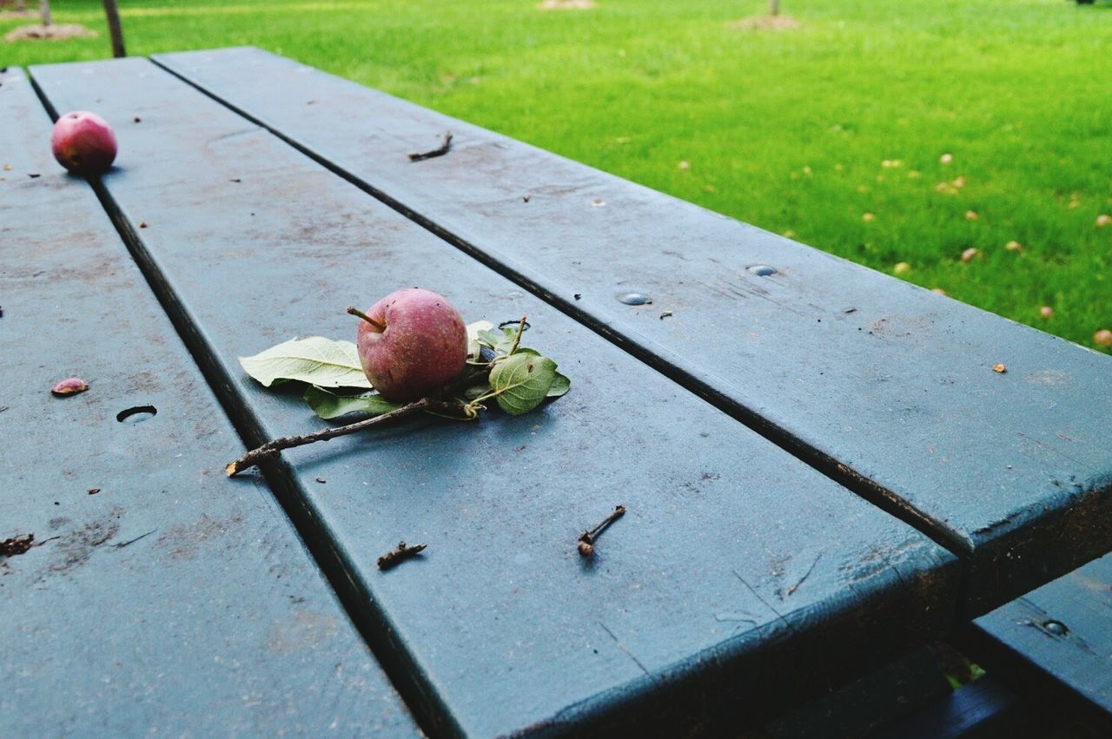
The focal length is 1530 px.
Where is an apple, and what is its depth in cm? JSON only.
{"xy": [410, 344], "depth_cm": 81.2}
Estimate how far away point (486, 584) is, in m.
0.69
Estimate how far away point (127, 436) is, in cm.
83.0
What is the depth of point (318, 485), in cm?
76.5
